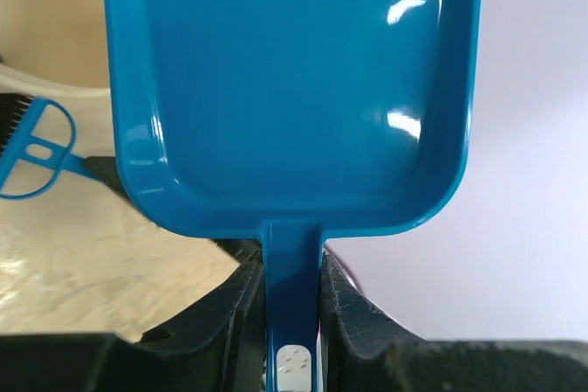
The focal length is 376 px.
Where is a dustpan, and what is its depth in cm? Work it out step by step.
Location: (287, 96)
Edges: (127, 191), (454, 191)
Size in pixels = 454 - 127 = 327 px
Physical size ≈ 11.0 cm
Distance = focal length * physical size / size in pixels = 376 * 11.0 / 327 = 12.6 cm
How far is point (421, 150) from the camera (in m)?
0.142
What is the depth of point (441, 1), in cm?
13.2
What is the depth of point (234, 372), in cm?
5.9
